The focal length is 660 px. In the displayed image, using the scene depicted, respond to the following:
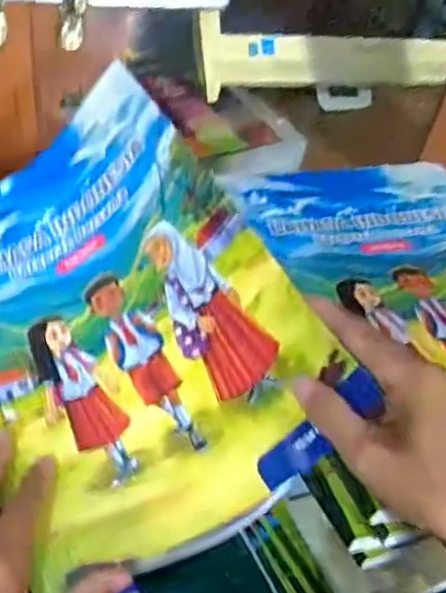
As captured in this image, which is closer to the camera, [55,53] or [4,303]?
[4,303]

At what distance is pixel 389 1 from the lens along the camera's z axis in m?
1.278

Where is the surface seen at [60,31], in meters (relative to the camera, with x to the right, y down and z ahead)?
(-0.124, -0.197, 0.499)

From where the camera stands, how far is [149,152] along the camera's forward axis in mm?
421

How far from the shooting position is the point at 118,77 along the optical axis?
44.9 cm

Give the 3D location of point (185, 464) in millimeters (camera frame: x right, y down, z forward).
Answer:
(-21, 89, 339)

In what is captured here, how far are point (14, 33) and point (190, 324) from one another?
0.278 m

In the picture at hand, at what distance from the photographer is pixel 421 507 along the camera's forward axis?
0.277 meters

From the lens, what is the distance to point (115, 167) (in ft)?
1.432

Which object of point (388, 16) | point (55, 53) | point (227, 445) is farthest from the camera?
point (388, 16)

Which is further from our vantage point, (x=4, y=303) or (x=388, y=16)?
(x=388, y=16)

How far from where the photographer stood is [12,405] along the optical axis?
35.5cm

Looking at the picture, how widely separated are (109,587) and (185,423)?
0.098 metres

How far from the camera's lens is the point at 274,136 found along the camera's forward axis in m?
0.820

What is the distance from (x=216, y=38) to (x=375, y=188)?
37.6cm

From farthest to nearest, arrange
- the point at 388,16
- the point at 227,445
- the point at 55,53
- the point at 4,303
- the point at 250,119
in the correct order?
the point at 388,16 > the point at 250,119 > the point at 55,53 > the point at 4,303 > the point at 227,445

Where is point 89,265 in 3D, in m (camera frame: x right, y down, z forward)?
(-0.087, -0.019, 0.417)

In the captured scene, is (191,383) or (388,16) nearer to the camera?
(191,383)

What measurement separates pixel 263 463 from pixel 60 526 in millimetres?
107

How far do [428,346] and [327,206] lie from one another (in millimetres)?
146

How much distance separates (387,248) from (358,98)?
557 millimetres

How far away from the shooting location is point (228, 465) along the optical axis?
0.335 m

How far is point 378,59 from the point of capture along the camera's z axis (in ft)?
3.011
